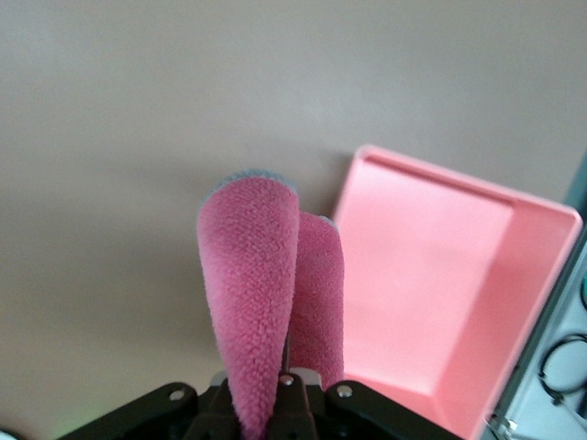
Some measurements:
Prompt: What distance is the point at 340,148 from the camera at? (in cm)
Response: Approximately 44.4 cm

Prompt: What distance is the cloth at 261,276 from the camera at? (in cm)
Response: Approximately 12.3 cm

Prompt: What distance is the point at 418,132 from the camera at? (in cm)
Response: Approximately 43.7 cm

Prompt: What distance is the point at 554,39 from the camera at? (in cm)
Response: Approximately 41.0 cm

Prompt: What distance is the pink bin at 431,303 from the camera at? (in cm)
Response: Approximately 48.7 cm

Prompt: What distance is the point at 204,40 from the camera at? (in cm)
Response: Approximately 42.1 cm

